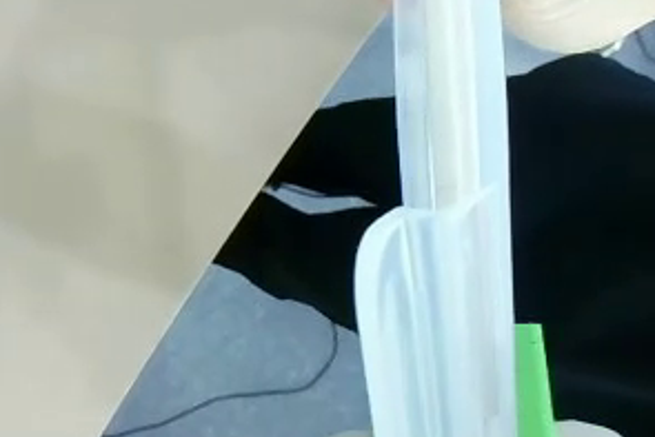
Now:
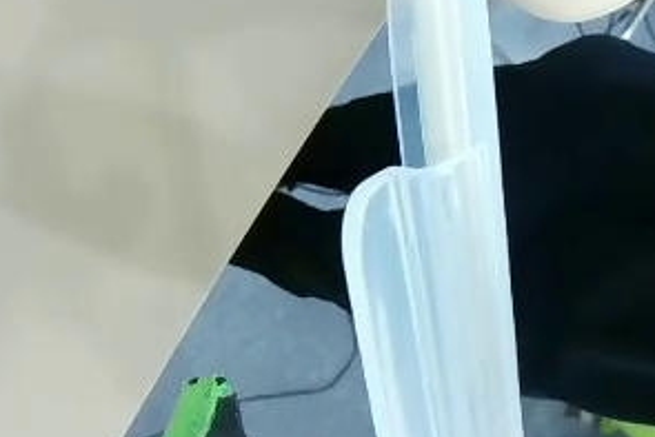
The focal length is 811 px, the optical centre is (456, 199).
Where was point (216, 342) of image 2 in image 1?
[198, 338]
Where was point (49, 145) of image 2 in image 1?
[37, 139]
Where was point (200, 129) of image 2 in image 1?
[188, 128]
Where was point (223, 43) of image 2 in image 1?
[213, 42]
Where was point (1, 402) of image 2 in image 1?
out of view
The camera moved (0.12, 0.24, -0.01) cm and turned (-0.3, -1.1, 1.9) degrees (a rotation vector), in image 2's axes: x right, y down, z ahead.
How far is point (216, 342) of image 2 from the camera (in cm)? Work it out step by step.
Match in image 1: (198, 338)
Lens distortion: too large to triangulate
Depth by eye: about 156.8 cm
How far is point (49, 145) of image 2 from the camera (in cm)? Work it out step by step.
Match in image 1: (37, 139)
Lens distortion: too large to triangulate
Depth by eye: about 43.6 cm
